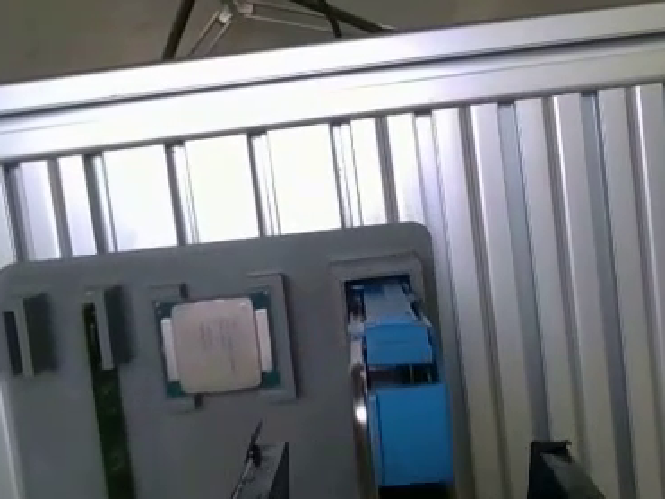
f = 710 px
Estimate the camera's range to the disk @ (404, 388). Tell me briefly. I'd say 184 millimeters.
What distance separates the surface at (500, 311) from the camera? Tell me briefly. About 337 millimeters.
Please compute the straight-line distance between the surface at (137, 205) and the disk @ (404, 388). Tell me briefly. Estimated: 197 millimeters.
